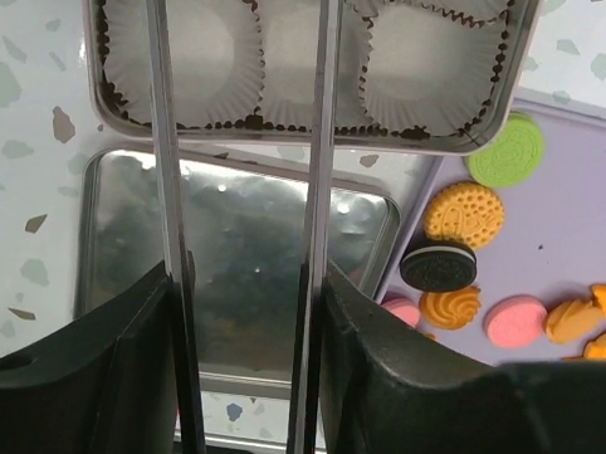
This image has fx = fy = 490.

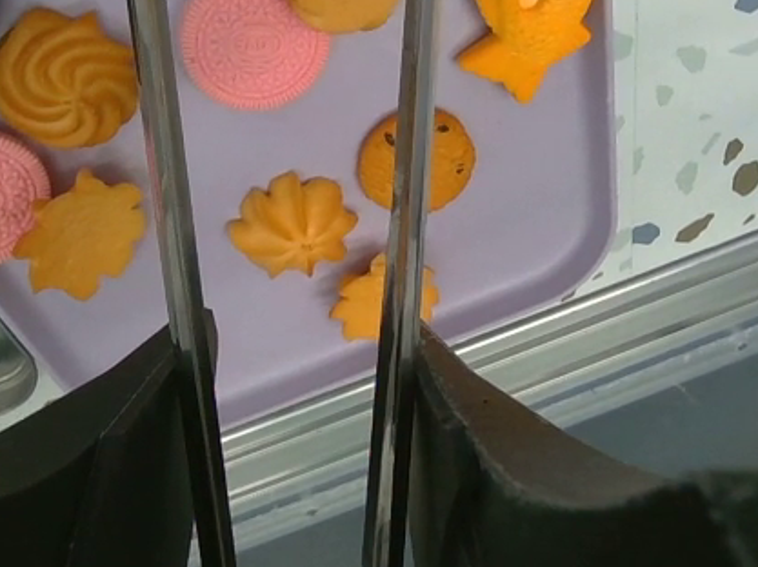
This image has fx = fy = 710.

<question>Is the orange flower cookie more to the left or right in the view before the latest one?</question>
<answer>Right</answer>
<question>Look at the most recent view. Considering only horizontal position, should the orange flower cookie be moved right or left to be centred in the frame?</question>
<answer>Right</answer>
